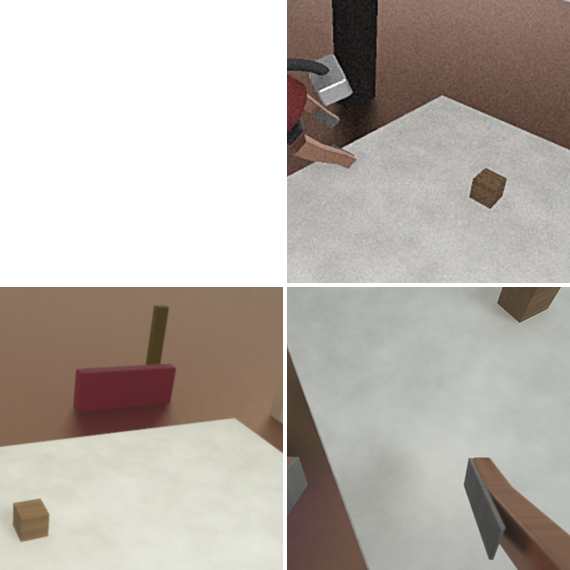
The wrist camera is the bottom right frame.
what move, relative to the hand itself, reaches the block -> 11.8 cm right, then 8.6 cm up, then 13.1 cm forward
